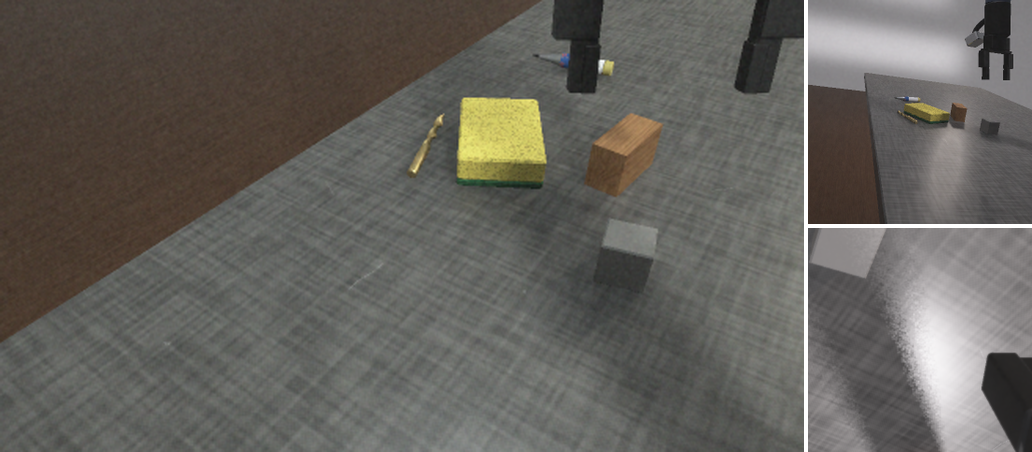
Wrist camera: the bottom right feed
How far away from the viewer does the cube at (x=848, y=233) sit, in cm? about 19 centimeters
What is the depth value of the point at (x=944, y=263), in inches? about 10 inches
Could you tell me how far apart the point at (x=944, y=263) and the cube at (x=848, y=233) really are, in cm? about 8 centimeters
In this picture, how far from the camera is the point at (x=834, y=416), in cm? about 33 centimeters
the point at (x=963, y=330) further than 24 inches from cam no
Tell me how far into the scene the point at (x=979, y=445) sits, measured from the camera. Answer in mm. about 385 millimeters
